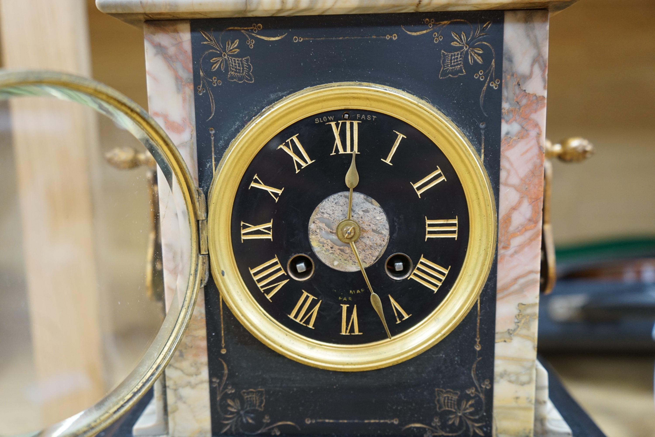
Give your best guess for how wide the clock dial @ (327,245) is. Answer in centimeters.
13.1 centimeters
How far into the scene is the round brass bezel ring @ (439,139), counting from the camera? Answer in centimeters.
24.5 centimeters
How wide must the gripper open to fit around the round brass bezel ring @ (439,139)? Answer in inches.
5.2 inches
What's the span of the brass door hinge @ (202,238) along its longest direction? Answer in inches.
1.7 inches
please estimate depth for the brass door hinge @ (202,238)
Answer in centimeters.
25.0 centimeters
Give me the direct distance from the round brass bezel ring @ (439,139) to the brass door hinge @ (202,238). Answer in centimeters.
11.5 centimeters
